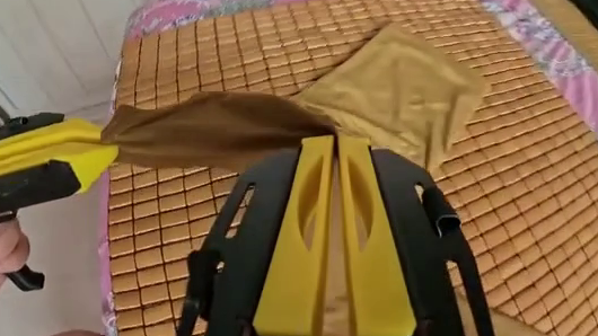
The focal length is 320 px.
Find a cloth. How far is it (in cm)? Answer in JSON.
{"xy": [397, 91], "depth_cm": 49.6}
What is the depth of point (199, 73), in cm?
52.0
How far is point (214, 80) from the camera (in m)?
0.512
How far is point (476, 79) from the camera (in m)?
0.529
